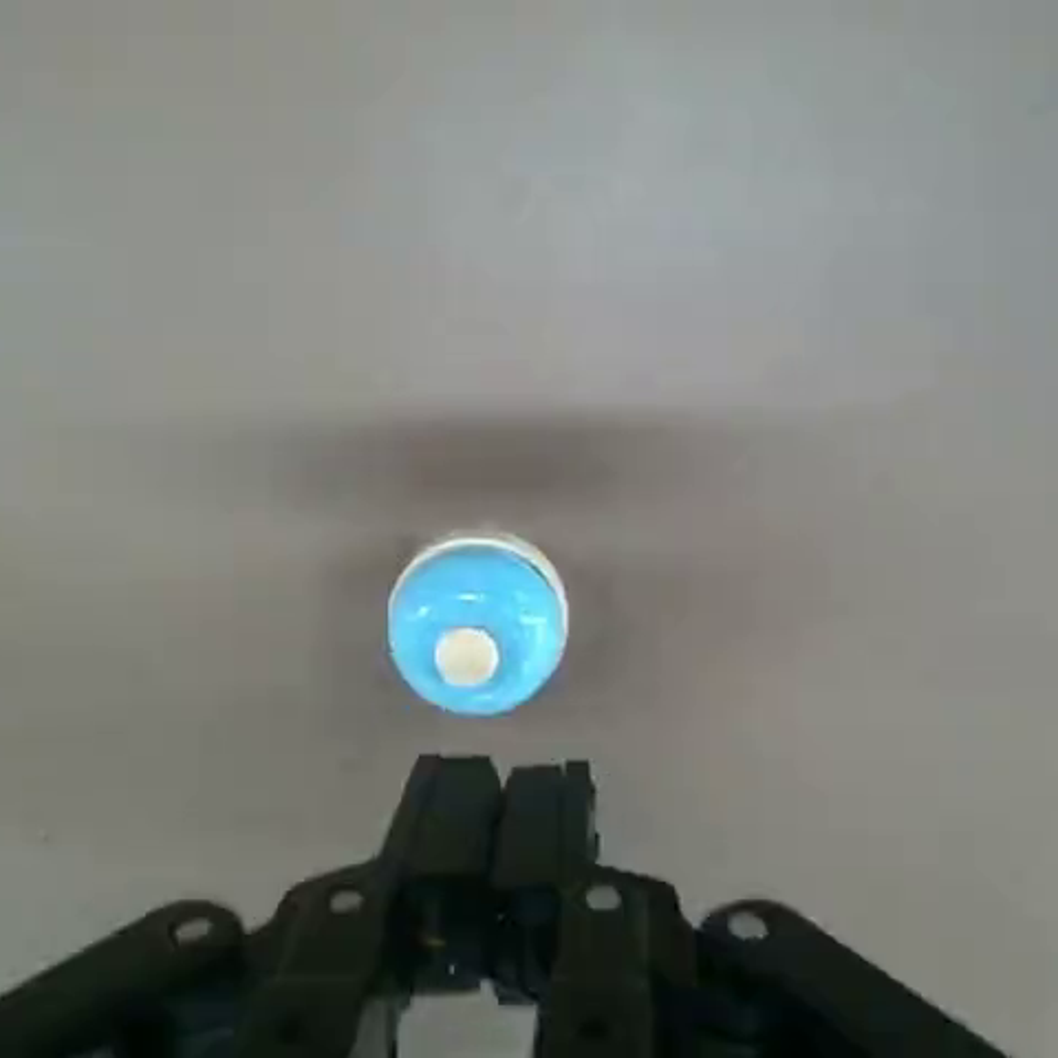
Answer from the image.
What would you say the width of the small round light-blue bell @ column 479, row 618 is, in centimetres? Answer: Probably around 6.1 cm.
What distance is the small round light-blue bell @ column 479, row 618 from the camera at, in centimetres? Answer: 27.8 cm, roughly.
